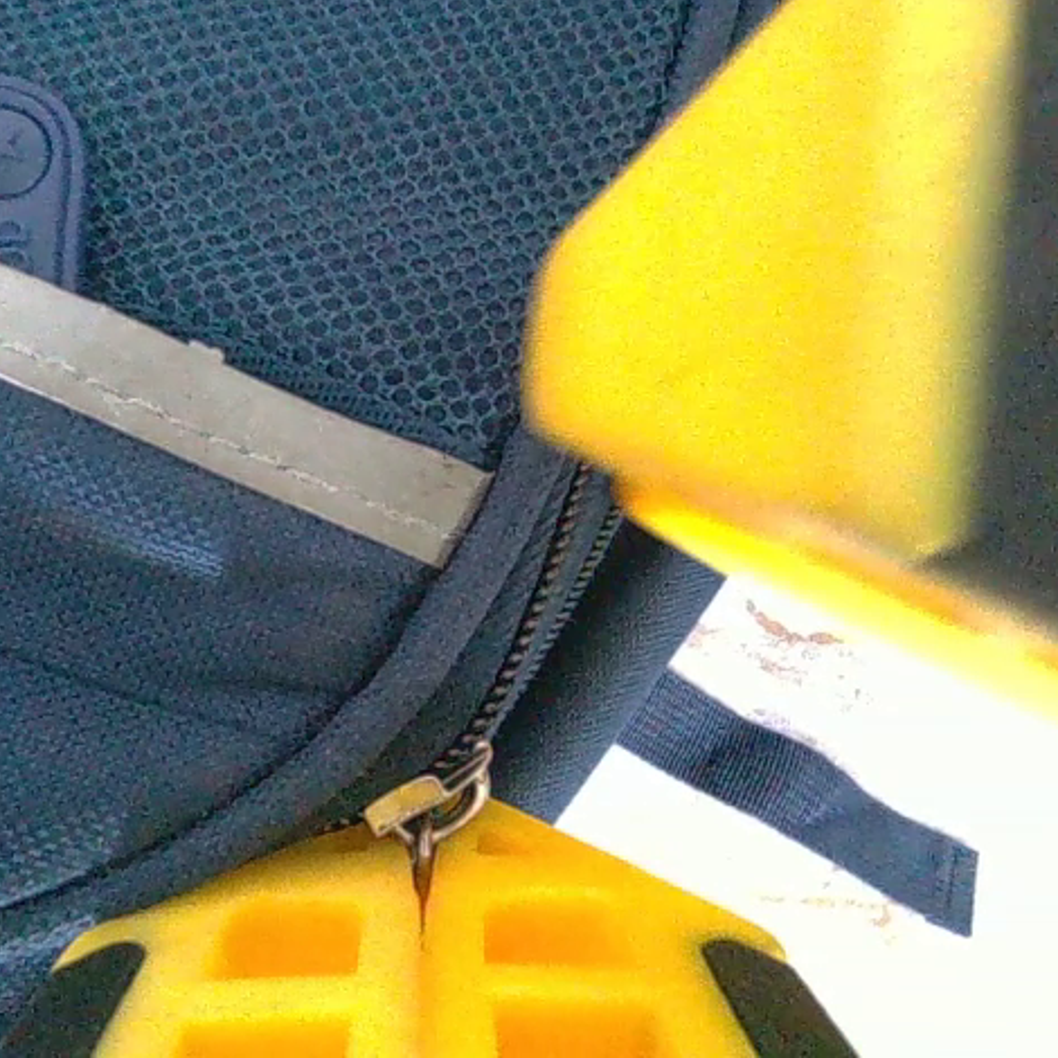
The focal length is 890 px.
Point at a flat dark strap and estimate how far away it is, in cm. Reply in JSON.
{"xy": [800, 800], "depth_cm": 23.8}
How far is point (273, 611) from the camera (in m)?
0.085
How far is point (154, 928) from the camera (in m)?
0.065
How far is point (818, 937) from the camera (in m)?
0.239
